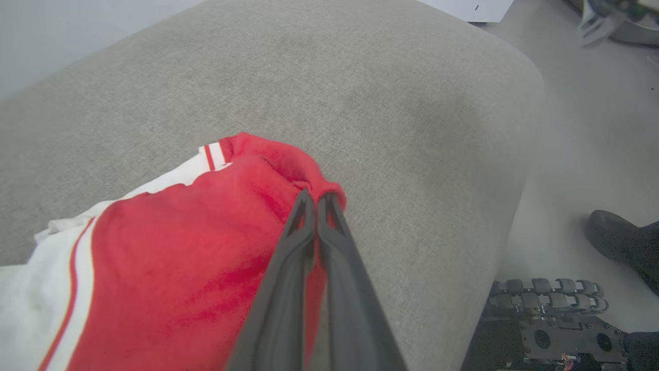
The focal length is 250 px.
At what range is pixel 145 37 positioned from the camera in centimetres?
31.8

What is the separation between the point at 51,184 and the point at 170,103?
114 millimetres

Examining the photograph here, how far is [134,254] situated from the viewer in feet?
0.443

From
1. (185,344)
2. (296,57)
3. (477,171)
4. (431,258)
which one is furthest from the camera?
(296,57)

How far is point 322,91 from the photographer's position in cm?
26.5

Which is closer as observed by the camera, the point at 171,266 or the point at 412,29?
the point at 171,266

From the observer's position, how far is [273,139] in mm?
225

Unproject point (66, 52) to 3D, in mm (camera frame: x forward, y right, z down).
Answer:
(399, -440, -211)

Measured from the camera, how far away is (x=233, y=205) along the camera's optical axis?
0.148 m

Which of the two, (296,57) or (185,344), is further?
(296,57)

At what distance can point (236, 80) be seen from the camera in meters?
0.263

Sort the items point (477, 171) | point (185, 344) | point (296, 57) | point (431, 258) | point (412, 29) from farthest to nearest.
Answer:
point (412, 29), point (296, 57), point (477, 171), point (431, 258), point (185, 344)

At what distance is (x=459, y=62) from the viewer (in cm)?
32.0

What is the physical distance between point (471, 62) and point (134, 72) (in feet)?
1.324

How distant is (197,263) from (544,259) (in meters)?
0.657

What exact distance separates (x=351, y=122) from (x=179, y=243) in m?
0.176

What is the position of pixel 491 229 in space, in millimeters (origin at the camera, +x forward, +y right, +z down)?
(211, 140, 44)

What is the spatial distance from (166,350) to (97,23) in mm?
561

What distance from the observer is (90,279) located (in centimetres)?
12.9

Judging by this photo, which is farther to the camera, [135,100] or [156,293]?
[135,100]

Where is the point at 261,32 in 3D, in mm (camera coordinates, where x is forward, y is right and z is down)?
(320, -84, -186)

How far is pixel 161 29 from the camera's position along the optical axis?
1.077 feet

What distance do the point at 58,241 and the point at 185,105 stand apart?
145 mm
